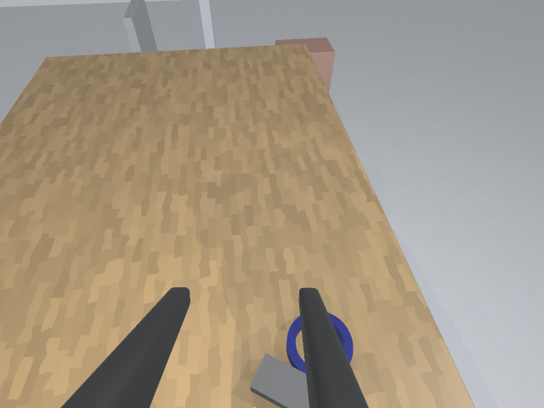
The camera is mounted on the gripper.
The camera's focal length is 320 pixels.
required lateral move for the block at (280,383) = Right.
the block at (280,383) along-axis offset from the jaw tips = 29 cm.
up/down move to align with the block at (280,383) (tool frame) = 31 cm down.
